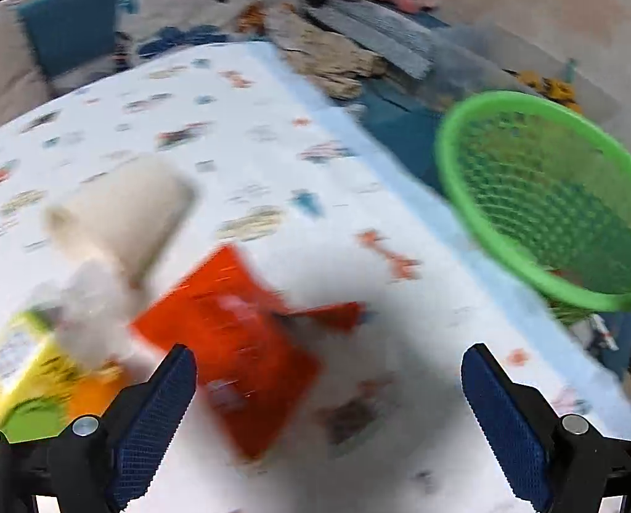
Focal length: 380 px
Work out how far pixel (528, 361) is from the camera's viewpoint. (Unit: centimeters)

approx. 22.1 cm

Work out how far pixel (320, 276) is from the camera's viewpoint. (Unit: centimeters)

approx. 25.2 cm

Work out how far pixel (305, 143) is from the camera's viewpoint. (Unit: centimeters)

approx. 33.4 cm

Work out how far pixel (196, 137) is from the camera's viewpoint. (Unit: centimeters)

approx. 33.2 cm

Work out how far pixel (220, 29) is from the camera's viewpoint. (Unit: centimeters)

approx. 92.1 cm

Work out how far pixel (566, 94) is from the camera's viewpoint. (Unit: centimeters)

approx. 67.9 cm

